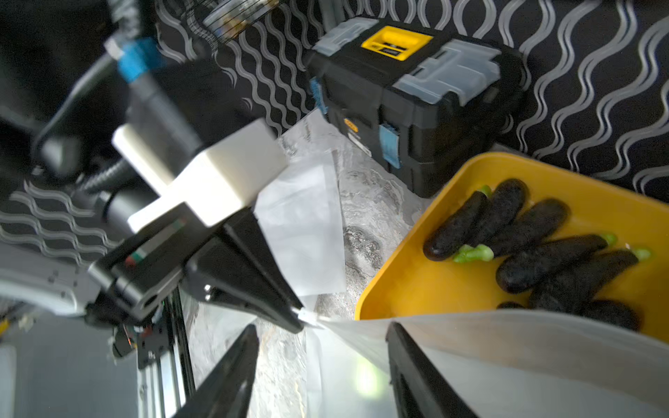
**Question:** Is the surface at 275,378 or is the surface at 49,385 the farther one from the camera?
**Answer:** the surface at 49,385

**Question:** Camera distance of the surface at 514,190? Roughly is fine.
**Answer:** roughly 36 cm

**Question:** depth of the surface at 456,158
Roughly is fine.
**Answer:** roughly 38 cm

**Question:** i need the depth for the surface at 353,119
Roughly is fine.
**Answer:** roughly 48 cm

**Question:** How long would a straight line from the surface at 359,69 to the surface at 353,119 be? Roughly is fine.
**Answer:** roughly 9 cm

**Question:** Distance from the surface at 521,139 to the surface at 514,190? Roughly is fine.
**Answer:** roughly 14 cm

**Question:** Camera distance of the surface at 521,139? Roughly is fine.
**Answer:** roughly 43 cm

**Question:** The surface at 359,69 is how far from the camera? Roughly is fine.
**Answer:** roughly 42 cm

